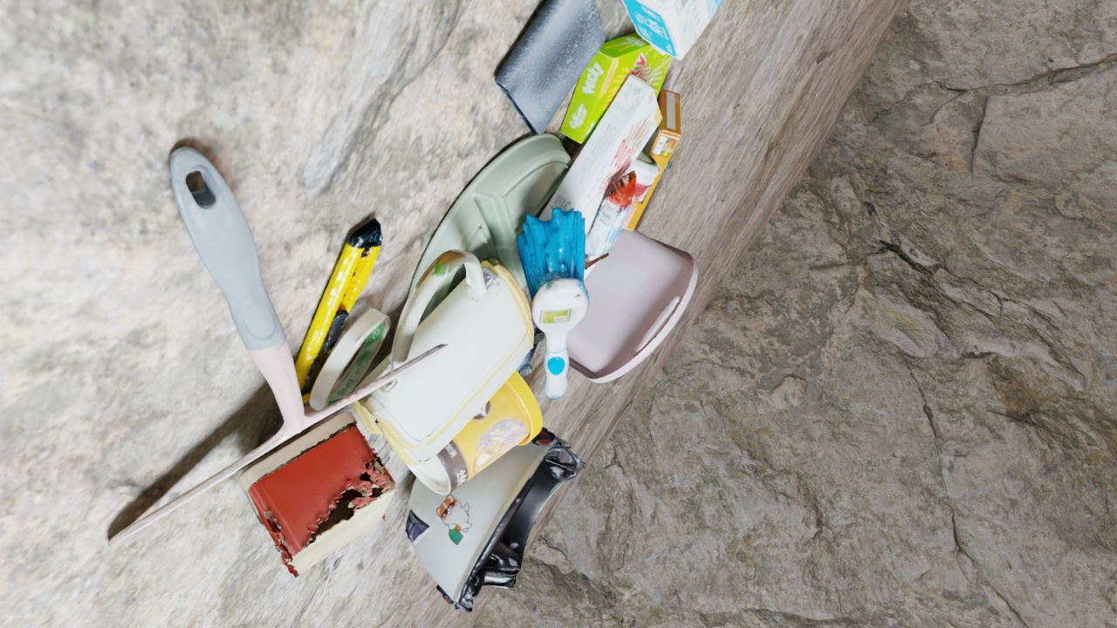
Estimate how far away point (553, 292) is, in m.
0.743
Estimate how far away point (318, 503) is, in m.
0.548
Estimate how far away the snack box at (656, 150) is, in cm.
90.6
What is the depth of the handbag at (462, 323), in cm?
63.9
